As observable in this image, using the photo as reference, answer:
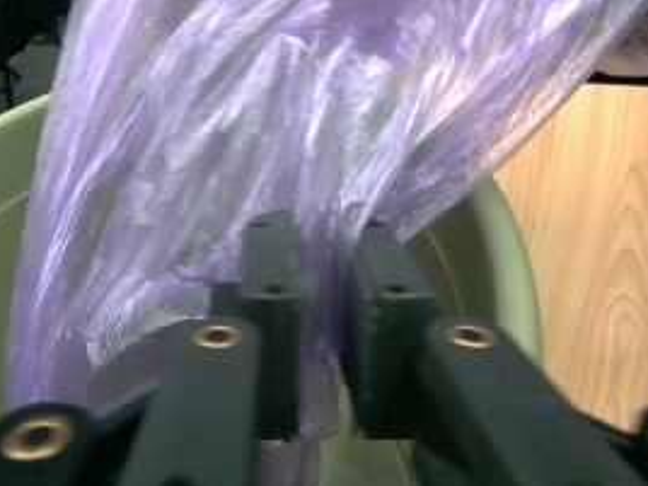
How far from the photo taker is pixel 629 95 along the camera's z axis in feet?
1.47

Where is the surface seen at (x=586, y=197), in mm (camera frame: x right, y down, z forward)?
(181, -32, 385)

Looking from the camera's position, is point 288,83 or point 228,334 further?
point 288,83

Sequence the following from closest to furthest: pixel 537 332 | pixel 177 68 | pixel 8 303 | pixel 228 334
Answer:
pixel 228 334 → pixel 537 332 → pixel 177 68 → pixel 8 303

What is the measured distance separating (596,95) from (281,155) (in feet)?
1.41

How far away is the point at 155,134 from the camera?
11.2 centimetres

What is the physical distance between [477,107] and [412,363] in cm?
5.6

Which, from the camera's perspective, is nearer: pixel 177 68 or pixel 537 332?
pixel 537 332

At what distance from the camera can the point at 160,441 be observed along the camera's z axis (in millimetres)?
53

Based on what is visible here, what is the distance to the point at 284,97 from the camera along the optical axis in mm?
110

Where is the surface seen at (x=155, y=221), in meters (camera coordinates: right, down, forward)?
(-0.035, -0.005, 0.107)

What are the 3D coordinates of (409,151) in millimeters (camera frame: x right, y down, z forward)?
(16, -18, 104)

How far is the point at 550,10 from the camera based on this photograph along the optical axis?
111mm

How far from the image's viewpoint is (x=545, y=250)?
0.36 metres

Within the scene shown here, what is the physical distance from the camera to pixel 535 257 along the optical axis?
0.36 metres

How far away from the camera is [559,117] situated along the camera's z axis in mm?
445

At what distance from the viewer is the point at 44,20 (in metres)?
1.91

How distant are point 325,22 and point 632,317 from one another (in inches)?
11.17

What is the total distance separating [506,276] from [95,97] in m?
0.10

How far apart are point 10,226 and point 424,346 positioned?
0.642 feet

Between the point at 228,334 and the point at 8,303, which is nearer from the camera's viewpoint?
the point at 228,334

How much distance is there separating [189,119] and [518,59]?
2.71 inches

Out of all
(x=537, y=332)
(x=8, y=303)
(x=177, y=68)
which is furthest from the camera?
(x=8, y=303)
